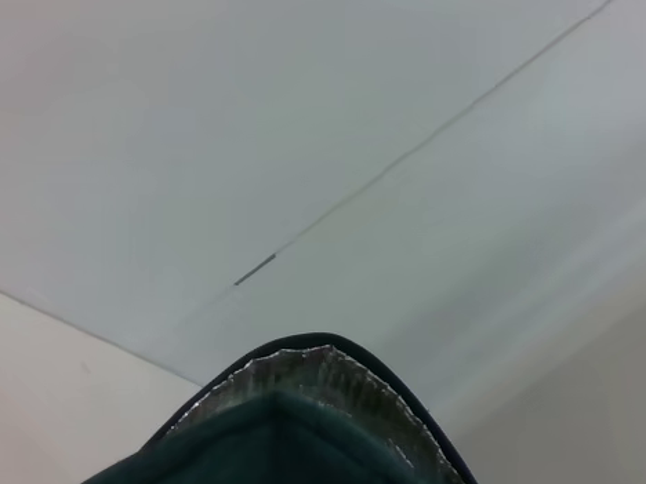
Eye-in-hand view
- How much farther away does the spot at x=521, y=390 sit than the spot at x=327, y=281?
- approximately 90.5 centimeters
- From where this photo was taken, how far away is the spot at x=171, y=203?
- approximately 58.7 centimeters
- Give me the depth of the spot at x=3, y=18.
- approximately 40.7 centimeters
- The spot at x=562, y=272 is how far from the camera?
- approximately 122.4 centimeters
